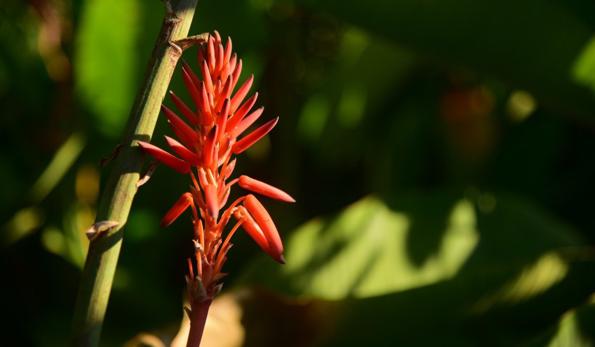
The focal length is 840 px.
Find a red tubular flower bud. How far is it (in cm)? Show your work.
Position in the image: (266, 227)
Opposite edges: (249, 195), (284, 263)
Size in pixels = sqrt((284 - 249)^2 + (263 - 195)^2) = 76 px
Physical size ≈ 3.3 cm
Depth = focal length * physical size / size in pixels = 840 * 3.3 / 76 = 36.5 cm
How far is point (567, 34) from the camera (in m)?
0.77
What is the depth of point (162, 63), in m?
0.37
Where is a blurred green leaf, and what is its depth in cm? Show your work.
Position in the image: (420, 248)
Opposite edges: (249, 272), (575, 236)
Size in pixels = sqrt((575 - 249)^2 + (272 - 236)^2) = 328 px
Physical size ≈ 28.3 cm
Depth = focal length * physical size / size in pixels = 840 * 28.3 / 328 = 72.5 cm
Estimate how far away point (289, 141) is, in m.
0.99
